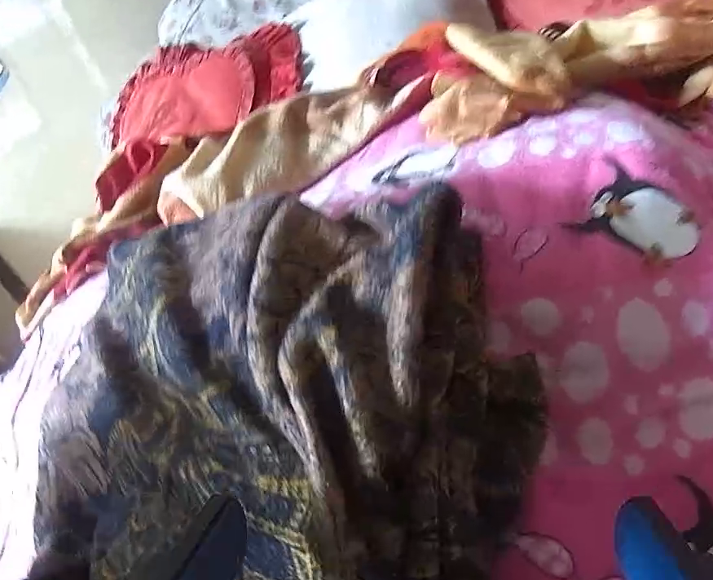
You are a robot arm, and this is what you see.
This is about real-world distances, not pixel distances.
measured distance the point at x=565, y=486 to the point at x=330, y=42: 66.9 cm.
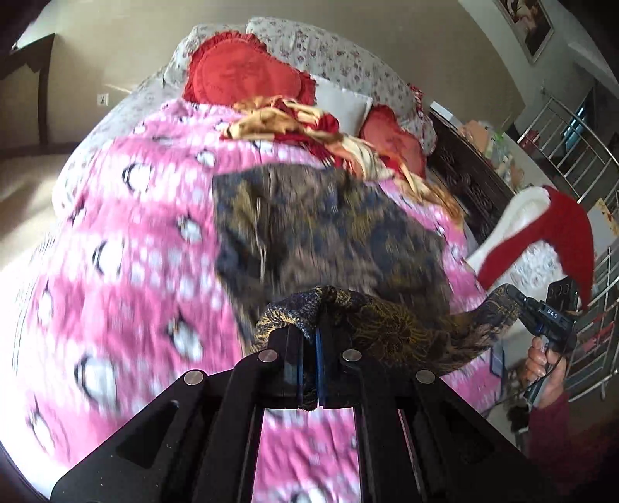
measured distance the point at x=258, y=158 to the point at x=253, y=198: 11.5 cm.
